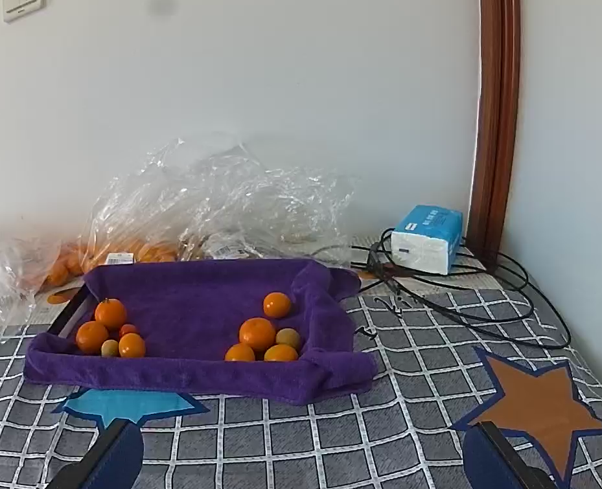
the small green fruit located at (288, 337) distance from lens: 409 millimeters
the purple towel located at (199, 298) distance from lens: 516 millimeters
the blue-white box located at (427, 238) distance from lens: 554 millimeters
pixel (411, 470) distance from lens: 271 millimeters
pixel (124, 401) distance from lens: 358 millimeters
pixel (467, 407) distance from lens: 331 millimeters
range delta pixel (567, 28) minus pixel (229, 385): 56 millimeters
camera-to-pixel (453, 67) distance: 618 millimeters
